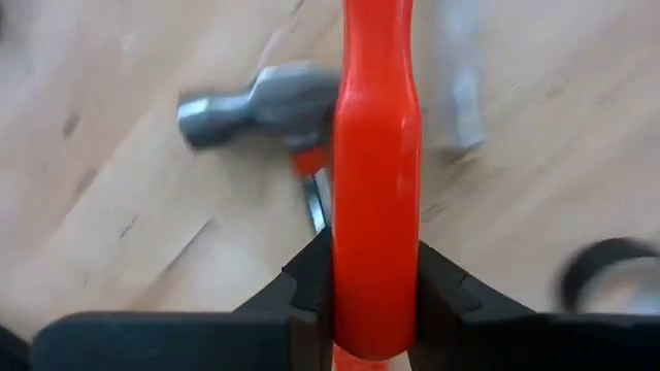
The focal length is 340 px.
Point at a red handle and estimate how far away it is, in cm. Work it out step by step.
Location: (378, 117)
Endpoints: (333, 179), (419, 179)
Apparent size = 419 - 333 = 86 px
Real size ≈ 1.9 cm
Depth = focal length * real size / apparent size = 340 * 1.9 / 86 = 7.5 cm
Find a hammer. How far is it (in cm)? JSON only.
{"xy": [283, 109], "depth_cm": 10.5}
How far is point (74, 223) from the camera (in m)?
0.133
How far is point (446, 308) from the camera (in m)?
0.065
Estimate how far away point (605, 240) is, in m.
0.131
